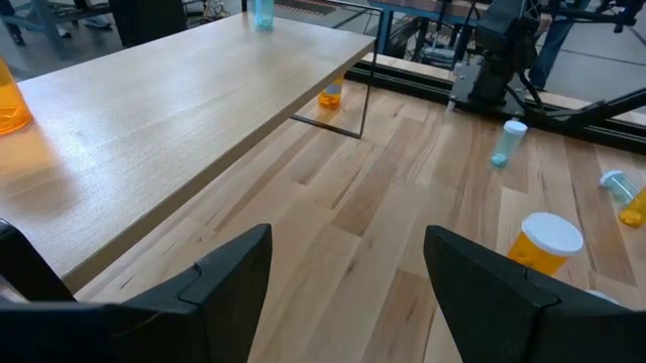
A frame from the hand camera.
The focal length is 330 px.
Would a 18cm advance of the TCP along its approach vector fall short of the white cap near (555, 236)? Return a boolean. false
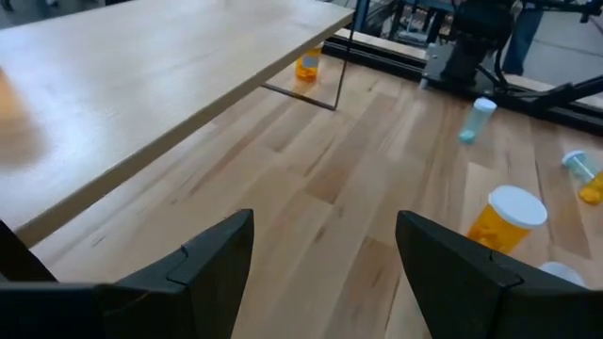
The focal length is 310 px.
Would a 20cm advance of the TCP along its approach vector fall short of the white cap near (518, 206)? Return a boolean. false
